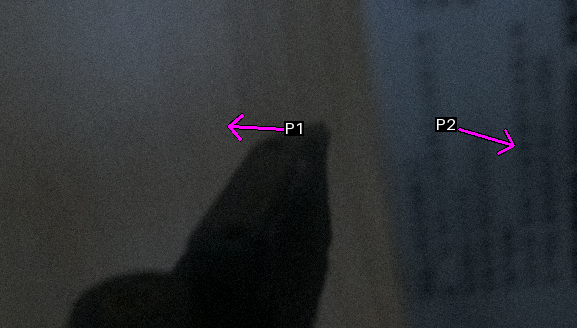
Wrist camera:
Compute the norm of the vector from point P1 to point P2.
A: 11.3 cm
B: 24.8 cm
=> A: 11.3 cm
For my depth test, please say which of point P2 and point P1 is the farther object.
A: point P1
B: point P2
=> A: point P1
